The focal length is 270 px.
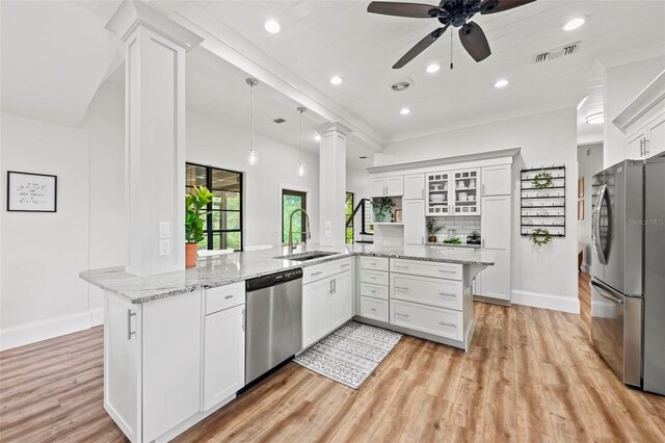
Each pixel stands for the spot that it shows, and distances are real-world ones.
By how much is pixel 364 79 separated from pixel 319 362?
3.22 meters

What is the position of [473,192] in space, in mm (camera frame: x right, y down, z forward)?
(2343, -476, 4527)

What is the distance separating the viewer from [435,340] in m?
2.95

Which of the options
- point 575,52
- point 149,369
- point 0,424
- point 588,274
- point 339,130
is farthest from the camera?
point 588,274

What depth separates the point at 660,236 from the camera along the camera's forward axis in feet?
6.70

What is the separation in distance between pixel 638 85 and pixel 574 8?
4.90 ft

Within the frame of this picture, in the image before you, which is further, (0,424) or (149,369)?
(0,424)

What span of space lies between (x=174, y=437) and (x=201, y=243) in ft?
11.4

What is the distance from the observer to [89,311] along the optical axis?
3357 millimetres

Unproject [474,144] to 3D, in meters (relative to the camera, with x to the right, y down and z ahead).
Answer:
(2.51, -1.37, 4.82)

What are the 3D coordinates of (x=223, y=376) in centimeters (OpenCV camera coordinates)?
(-75, 107, 188)

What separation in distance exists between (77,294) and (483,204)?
573cm

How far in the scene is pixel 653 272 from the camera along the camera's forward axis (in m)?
2.07

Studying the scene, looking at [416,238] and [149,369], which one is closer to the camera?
[149,369]

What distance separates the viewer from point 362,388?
2180 mm

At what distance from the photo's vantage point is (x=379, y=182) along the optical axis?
5492mm

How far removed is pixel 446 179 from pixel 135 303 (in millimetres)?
4634

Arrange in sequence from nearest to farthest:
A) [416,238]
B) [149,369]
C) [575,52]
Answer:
[149,369]
[575,52]
[416,238]

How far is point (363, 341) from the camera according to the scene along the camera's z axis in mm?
2971

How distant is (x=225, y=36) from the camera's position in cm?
246

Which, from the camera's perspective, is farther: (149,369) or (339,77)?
(339,77)

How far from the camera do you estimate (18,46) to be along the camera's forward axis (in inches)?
83.0

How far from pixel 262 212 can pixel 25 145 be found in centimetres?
327
